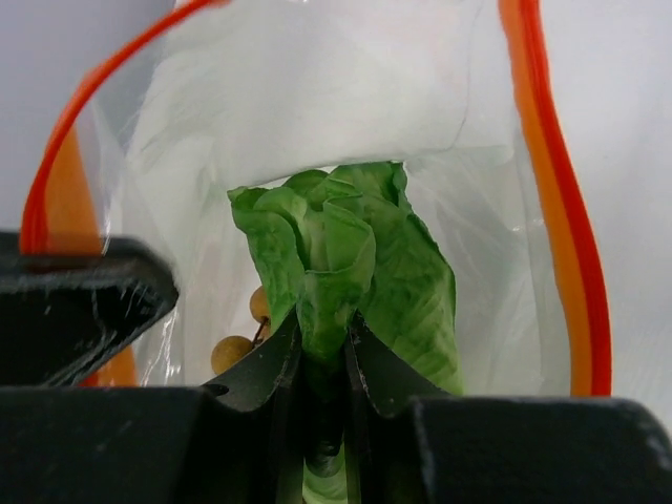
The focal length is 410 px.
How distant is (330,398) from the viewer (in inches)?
4.26

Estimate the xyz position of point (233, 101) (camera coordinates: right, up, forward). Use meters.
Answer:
(-0.099, 0.150, 0.398)

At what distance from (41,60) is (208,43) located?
252 mm

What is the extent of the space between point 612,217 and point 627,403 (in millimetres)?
239

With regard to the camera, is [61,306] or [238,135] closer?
[61,306]

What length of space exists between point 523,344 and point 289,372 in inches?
8.44

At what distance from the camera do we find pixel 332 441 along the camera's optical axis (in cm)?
11.1

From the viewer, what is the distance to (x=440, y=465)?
0.105ft

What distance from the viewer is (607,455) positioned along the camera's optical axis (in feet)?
0.102

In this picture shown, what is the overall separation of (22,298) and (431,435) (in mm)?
70

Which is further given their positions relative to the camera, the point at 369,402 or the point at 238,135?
the point at 238,135

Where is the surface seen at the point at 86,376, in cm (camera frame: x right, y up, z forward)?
(-5.0, -2.4, 8.1)

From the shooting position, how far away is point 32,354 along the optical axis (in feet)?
0.241

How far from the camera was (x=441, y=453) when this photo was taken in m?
0.032

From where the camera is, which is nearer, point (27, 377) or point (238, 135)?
point (27, 377)

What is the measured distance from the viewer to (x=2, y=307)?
0.067 metres

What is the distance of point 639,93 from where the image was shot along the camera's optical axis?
0.765ft

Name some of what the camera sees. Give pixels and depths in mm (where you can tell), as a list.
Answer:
- lettuce (336,253): 118 mm
- orange-red zip strip (567,232)
